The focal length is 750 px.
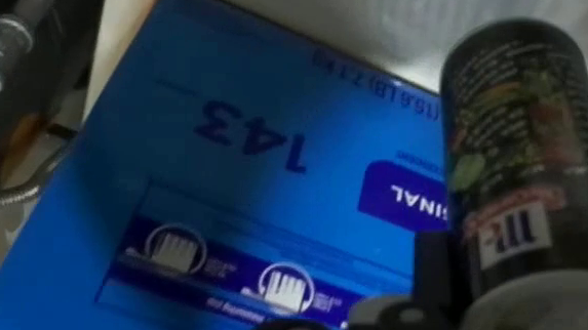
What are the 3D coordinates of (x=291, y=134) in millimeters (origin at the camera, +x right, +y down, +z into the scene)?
(0, -11, 272)

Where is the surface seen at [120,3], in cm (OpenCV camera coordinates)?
(-7.0, -6.7, 32.7)

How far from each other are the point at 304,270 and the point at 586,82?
106 millimetres

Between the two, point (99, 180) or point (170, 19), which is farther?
point (170, 19)

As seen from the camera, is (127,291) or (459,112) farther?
(127,291)

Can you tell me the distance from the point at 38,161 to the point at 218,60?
597 mm

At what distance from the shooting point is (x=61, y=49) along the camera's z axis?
699 mm

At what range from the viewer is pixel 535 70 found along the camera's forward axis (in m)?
0.17

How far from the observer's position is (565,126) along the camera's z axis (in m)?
0.16

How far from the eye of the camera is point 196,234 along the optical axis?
0.23m

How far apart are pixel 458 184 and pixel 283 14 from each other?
163mm

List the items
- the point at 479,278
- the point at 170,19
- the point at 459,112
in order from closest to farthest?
the point at 479,278 < the point at 459,112 < the point at 170,19

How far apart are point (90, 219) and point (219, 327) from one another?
48 mm

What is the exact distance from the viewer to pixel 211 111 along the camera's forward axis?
26.7cm

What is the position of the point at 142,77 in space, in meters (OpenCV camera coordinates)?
(-0.050, -0.029, 0.266)

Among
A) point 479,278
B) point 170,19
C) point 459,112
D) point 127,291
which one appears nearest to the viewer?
point 479,278

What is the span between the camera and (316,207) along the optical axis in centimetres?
25.5

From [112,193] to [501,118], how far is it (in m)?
0.12

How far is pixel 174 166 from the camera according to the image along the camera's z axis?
247mm

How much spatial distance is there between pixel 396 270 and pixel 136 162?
0.09 metres

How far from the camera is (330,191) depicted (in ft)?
0.86

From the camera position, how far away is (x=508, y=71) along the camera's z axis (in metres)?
0.18
